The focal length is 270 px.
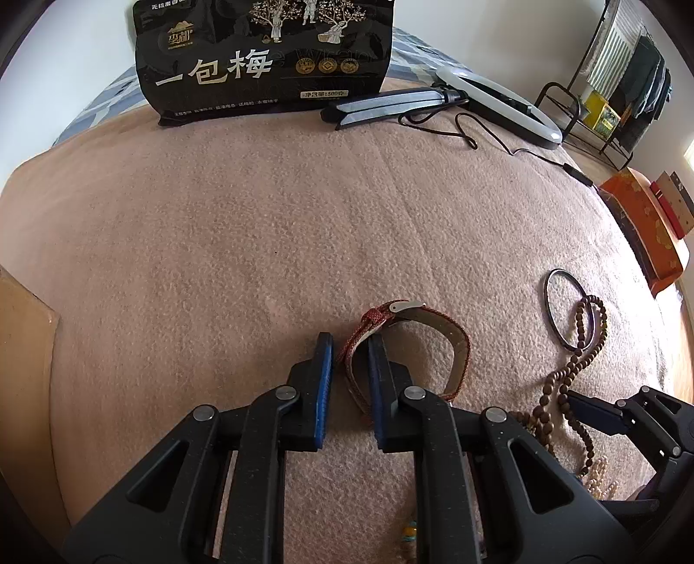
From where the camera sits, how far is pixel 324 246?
149 mm

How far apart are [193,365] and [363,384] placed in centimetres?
8.1

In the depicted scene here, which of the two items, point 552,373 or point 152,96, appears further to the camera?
point 152,96

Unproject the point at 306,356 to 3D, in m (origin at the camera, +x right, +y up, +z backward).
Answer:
(-0.019, -0.037, -0.118)

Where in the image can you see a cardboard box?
(22, 347)

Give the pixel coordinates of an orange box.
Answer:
(642, 230)

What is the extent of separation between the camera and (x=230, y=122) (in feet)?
0.67

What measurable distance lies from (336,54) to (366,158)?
0.11 meters

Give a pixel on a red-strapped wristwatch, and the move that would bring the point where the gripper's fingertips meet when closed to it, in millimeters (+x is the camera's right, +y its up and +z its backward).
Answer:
[417,347], offset (35, -2, 3)

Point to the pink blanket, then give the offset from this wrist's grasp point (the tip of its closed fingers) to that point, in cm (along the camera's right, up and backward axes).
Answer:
(260, 217), offset (-5.2, 6.9, -2.2)

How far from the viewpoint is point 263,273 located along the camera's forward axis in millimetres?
136

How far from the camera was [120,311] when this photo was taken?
11.0 cm

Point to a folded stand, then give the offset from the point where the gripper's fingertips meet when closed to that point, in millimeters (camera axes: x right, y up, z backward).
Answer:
(391, 104), offset (42, 199, -88)

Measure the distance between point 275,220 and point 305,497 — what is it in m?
0.15

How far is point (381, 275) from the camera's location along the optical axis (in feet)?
0.48

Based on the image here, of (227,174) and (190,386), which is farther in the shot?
(227,174)

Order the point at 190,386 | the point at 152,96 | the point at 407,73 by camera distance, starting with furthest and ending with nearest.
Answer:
1. the point at 407,73
2. the point at 152,96
3. the point at 190,386

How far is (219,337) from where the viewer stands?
116mm

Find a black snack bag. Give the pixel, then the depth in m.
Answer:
(265, 57), 0.166 m

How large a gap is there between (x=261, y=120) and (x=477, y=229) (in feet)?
0.68

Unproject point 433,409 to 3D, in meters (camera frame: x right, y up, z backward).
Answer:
(0.026, -0.040, -0.070)

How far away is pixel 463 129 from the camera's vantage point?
258 mm

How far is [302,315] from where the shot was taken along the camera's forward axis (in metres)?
0.13
